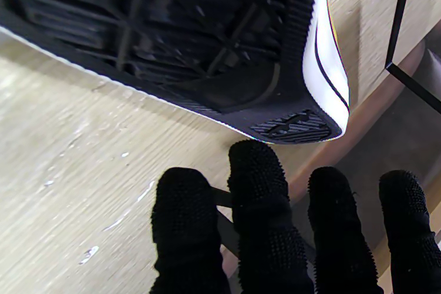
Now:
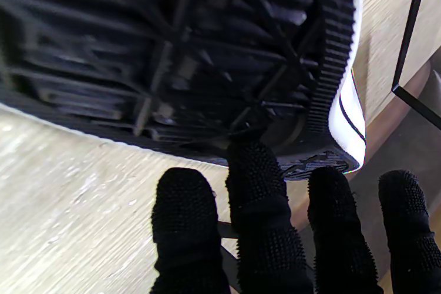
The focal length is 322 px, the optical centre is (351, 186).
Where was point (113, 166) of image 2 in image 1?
[105, 114]
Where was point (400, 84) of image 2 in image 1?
[394, 61]
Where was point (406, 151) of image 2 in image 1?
[399, 129]
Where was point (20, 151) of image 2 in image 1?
[16, 87]
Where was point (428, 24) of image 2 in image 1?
out of view
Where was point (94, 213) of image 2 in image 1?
[87, 161]
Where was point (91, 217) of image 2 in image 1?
[85, 165]
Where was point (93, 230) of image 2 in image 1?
[87, 178]
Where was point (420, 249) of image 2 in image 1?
on the gripper
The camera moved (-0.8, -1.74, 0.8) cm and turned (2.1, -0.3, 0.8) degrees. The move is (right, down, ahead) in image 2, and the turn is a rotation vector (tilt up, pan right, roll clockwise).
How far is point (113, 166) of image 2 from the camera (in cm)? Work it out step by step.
In image 1: (105, 114)
Lens distortion: small
With the camera's turn undone = (105, 114) rotated by (-2.1, 0.3, -0.8) degrees = (109, 130)
Shift in y = 130 − 166 = -36 px
Pixels from centre = 130 − 186 = -56 px
Depth = (focal length × move down − pixels from centre × move ahead) ÷ shift = (322 × (-1.74) − (-56) × 0.8) ÷ (-36) = (-560.28 − (-44.8)) ÷ (-36) = -515.48 ÷ (-36) = 14.3 cm
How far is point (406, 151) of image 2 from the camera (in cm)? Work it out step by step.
In image 1: (399, 129)
Lens distortion: small
With the camera's turn undone = (399, 129) rotated by (-2.1, 0.3, -0.8) degrees = (400, 140)
Shift in y = 140 − 151 = -11 px
Pixels from centre = 140 − 186 = -46 px
Depth = (focal length × move down − pixels from centre × move ahead) ÷ shift = (322 × (-1.74) − (-46) × 0.8) ÷ (-11) = (-560.28 − (-36.8)) ÷ (-11) = -523.48 ÷ (-11) = 47.6 cm
